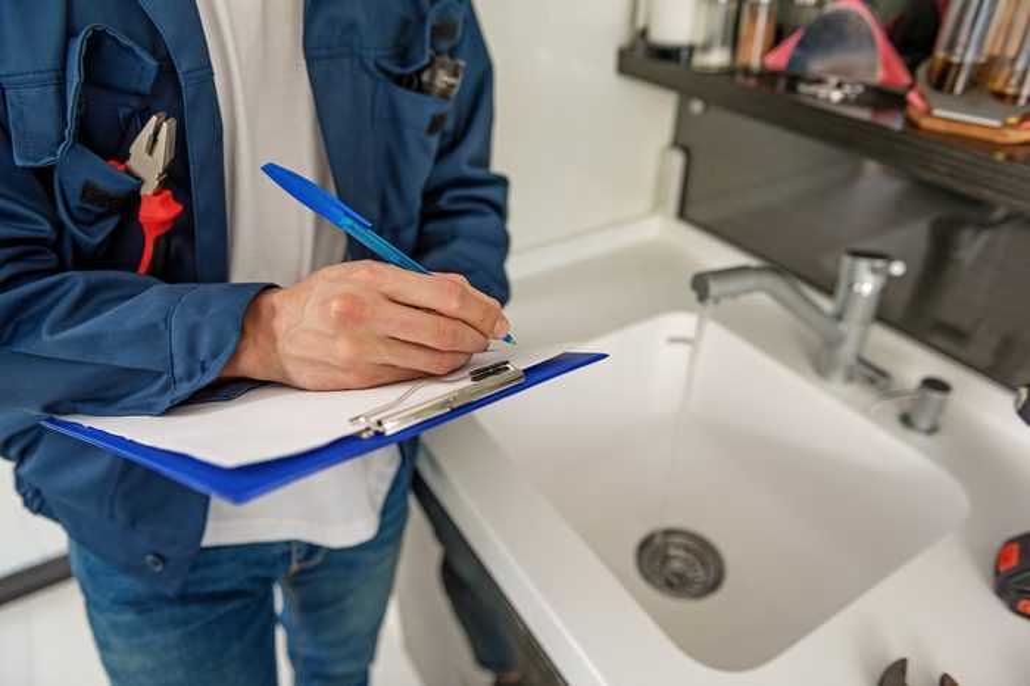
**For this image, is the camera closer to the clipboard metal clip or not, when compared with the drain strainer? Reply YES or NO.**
YES

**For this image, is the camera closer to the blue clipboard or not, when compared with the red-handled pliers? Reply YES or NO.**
YES

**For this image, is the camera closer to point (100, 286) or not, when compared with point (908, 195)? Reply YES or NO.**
YES

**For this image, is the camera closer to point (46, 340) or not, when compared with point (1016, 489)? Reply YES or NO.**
YES

